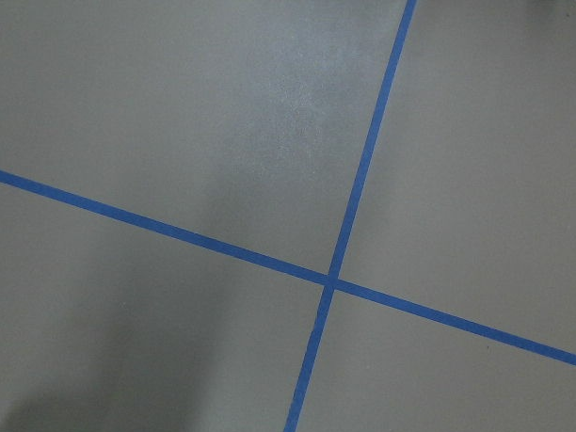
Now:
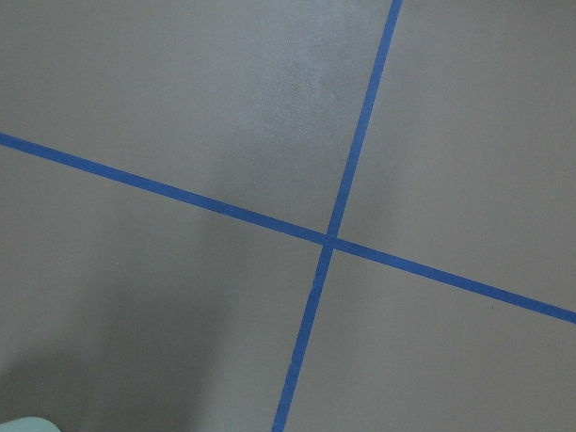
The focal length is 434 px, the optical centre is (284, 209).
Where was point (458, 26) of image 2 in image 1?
[456, 72]
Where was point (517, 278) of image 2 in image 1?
[511, 318]
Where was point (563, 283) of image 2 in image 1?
[555, 324]
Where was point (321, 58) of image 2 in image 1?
[324, 103]
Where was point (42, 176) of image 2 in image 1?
[52, 217]
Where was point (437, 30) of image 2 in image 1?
[435, 76]
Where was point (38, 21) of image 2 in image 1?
[50, 64]
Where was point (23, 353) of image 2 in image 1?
[30, 392]
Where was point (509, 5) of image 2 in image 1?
[504, 51]
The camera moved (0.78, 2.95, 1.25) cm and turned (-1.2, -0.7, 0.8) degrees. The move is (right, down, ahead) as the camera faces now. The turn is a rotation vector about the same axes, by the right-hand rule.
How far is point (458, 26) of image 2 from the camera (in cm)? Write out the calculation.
In image 1: (456, 72)
Lens distortion: small
With the camera's turn undone = (456, 72) rotated by (1.2, 0.7, -0.8) degrees = (461, 59)
Disparity in y = 59 - 26 = 33 px
Pixels from centre = 59 - 209 = -150 px
Depth = (focal length · move down - pixels from centre · move ahead) / disparity = (434 · 2.95 - (-150) · 1.25) / 33 = (1280.3 - (-187.5)) / 33 = 1467.8 / 33 = 44.5 cm
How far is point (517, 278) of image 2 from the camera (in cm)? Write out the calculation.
In image 1: (511, 318)
Lens distortion: small
With the camera's turn undone = (511, 318) rotated by (1.2, 0.7, -0.8) degrees = (518, 306)
Disparity in y = 306 - 278 = 28 px
Pixels from centre = 306 - 209 = 97 px
Depth = (focal length · move down - pixels from centre · move ahead) / disparity = (434 · 2.95 - 97 · 1.25) / 28 = (1280.3 - 121.25) / 28 = 1159.05 / 28 = 41.4 cm
